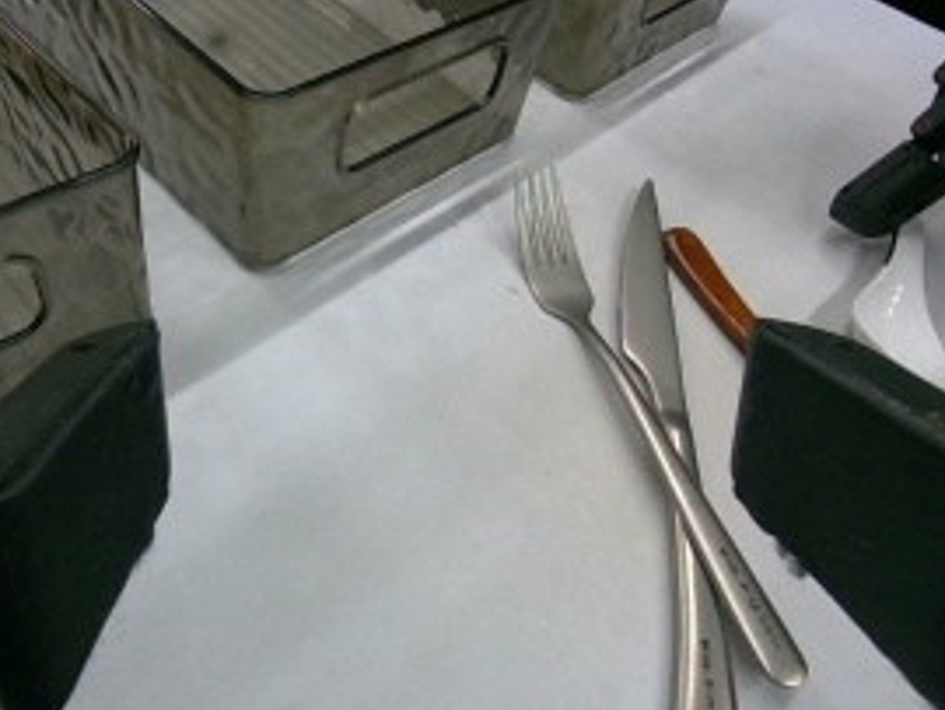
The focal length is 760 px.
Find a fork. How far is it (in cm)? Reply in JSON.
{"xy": [547, 250], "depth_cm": 30.0}
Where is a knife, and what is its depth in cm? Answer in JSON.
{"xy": [698, 631], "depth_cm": 21.2}
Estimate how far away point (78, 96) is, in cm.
21.1
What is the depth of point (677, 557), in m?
0.226
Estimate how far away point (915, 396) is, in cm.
7.5
